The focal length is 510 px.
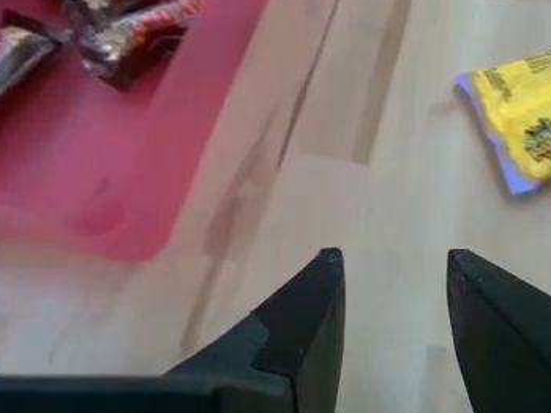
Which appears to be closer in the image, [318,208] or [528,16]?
[318,208]

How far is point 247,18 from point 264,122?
2.43 inches

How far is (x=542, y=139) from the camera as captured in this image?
228 millimetres

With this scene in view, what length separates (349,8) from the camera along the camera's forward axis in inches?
11.93

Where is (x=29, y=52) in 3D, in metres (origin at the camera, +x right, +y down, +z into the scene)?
(-0.133, -0.085, 0.297)

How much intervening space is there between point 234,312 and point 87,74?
0.168m

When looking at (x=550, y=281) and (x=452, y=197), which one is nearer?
(x=550, y=281)

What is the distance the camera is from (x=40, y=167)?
0.283m

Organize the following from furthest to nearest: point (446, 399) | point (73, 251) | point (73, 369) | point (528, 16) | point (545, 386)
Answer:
1. point (528, 16)
2. point (73, 251)
3. point (73, 369)
4. point (446, 399)
5. point (545, 386)

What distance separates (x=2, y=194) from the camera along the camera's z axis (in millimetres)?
279

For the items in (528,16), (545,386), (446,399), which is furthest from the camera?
(528,16)

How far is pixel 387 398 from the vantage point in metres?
0.207

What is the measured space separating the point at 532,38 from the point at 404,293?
0.561ft

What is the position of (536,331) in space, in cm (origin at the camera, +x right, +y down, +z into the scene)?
(3.5, 1.7, 6.5)

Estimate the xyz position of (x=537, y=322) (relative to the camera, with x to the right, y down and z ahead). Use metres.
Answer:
(0.037, 0.016, 0.068)

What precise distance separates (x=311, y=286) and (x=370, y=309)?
0.482ft

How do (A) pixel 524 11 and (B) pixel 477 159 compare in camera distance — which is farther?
(A) pixel 524 11

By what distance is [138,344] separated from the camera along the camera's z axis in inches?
9.25

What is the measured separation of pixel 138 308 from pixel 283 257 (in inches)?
2.68

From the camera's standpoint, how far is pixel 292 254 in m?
0.241

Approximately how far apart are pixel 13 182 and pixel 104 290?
0.271 ft

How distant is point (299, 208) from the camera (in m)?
0.251

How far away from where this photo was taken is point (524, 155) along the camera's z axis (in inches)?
9.05
